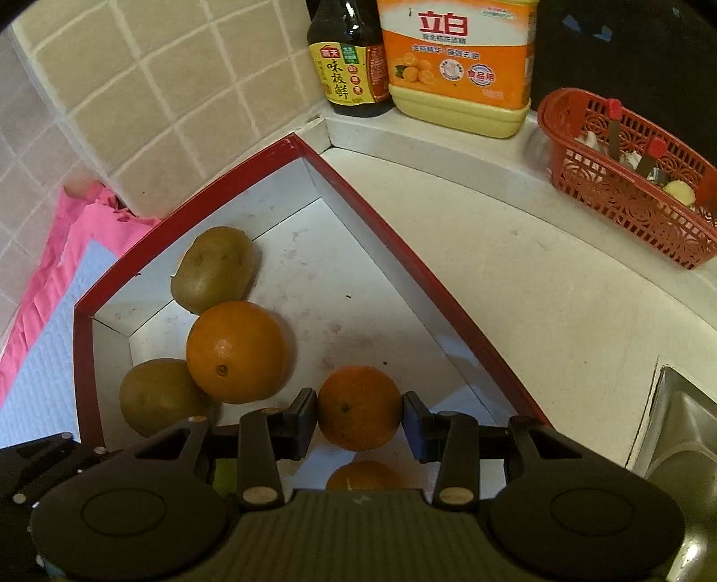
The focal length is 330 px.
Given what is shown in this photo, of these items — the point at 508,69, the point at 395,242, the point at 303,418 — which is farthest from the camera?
the point at 508,69

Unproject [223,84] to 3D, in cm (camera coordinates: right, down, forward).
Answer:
(-13.6, -22.4, 25.0)

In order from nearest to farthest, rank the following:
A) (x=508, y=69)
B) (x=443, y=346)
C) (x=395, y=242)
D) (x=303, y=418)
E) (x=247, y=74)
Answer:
(x=303, y=418)
(x=395, y=242)
(x=443, y=346)
(x=508, y=69)
(x=247, y=74)

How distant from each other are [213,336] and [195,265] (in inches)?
2.44

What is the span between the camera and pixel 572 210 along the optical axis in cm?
25.3

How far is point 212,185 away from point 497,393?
219 millimetres

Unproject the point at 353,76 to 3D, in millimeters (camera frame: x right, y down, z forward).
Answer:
(-9, -252, 292)

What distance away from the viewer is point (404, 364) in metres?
0.192

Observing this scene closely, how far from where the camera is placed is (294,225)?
254mm

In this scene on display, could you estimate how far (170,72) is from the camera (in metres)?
0.201

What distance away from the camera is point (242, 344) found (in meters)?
0.168

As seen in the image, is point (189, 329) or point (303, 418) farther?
point (189, 329)

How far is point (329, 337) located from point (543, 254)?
8.11 inches

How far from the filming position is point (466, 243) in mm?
287

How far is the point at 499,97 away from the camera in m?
0.241

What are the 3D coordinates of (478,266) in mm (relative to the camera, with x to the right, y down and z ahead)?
(100, -40, 273)

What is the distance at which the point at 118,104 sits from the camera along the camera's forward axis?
18.2 centimetres

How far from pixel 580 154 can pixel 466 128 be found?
0.141 meters

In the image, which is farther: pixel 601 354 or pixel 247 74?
pixel 247 74

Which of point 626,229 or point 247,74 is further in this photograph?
point 247,74

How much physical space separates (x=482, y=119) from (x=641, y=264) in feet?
0.683

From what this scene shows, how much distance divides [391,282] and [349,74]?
9.82 inches

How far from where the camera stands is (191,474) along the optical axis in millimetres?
57
